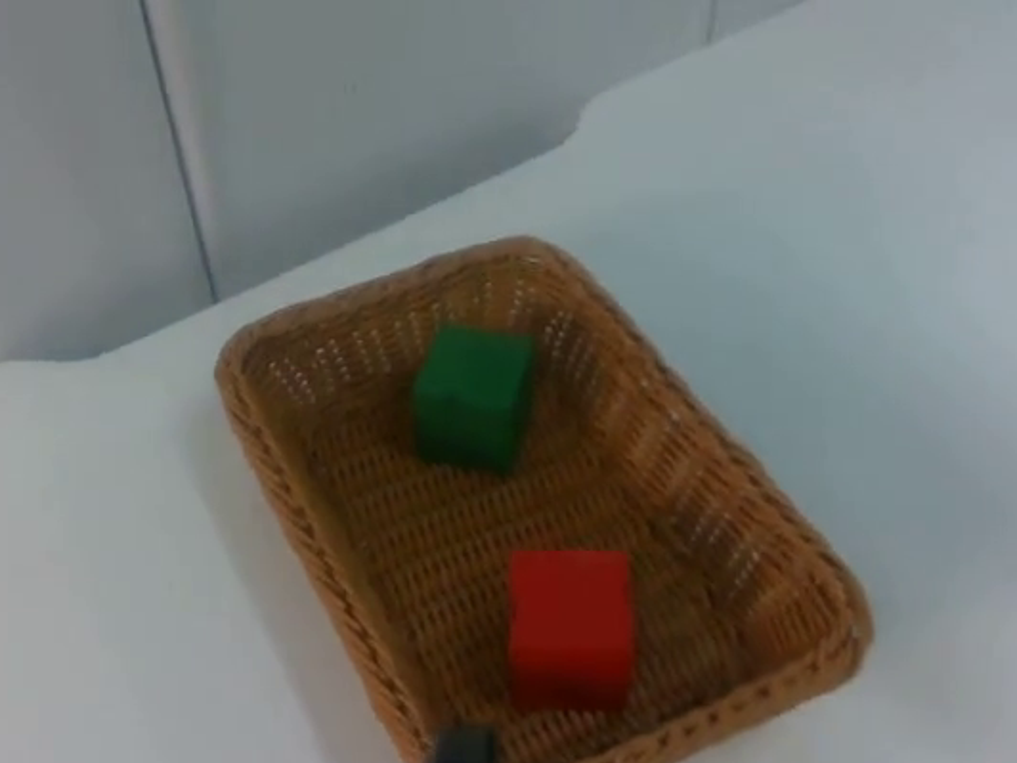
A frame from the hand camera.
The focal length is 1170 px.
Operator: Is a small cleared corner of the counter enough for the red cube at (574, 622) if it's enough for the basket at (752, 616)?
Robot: yes
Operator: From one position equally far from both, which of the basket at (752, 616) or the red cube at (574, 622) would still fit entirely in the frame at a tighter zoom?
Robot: the red cube
